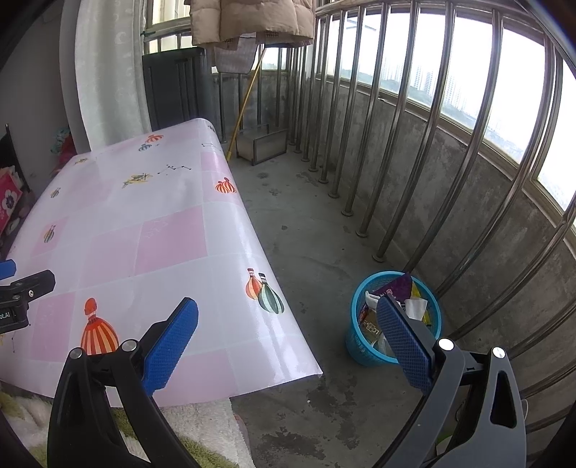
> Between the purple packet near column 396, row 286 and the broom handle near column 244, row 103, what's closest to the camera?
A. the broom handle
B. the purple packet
B. the purple packet
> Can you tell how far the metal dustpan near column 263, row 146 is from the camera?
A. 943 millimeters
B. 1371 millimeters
B. 1371 millimeters
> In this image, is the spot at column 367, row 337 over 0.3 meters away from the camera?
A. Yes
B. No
A. Yes
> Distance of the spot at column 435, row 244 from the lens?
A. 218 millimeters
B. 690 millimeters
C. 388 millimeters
B. 690 millimeters
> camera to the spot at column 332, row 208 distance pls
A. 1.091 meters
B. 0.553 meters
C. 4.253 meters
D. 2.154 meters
A. 1.091 meters
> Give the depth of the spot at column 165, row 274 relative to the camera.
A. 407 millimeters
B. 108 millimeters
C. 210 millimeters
C. 210 millimeters
